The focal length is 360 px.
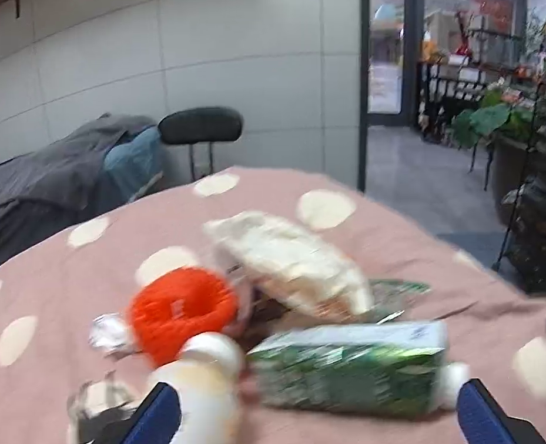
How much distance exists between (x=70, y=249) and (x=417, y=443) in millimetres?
456

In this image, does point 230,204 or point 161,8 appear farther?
point 161,8

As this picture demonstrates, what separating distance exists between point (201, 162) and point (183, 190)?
836 millimetres

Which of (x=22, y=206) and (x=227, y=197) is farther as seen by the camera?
(x=22, y=206)

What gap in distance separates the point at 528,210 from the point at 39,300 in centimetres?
154.4

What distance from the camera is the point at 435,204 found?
2.34 meters

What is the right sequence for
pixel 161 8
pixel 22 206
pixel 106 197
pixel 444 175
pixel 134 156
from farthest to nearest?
pixel 444 175
pixel 161 8
pixel 134 156
pixel 106 197
pixel 22 206

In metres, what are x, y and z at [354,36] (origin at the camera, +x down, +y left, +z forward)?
(-0.696, -0.271, 1.182)

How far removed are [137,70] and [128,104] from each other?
5.66 inches

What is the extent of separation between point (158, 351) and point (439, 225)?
216.1 centimetres

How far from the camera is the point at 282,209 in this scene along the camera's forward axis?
42.5 centimetres

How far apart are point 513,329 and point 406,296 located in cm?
9.5

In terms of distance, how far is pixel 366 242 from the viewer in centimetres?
35.8

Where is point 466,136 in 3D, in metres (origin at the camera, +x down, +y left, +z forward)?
(-0.592, -1.196, 2.015)

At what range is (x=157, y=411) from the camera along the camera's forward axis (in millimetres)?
90

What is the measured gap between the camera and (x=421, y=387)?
0.537 feet

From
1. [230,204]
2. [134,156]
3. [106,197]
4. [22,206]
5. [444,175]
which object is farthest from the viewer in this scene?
[444,175]

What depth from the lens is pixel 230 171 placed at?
55.6cm

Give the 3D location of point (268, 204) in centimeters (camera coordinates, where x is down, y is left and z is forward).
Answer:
(-2.1, 0.5, 43.8)

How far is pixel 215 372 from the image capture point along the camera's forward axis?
0.19 metres

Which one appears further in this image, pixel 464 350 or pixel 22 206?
pixel 22 206

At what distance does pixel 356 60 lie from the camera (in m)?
1.23

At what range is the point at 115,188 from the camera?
0.90 meters
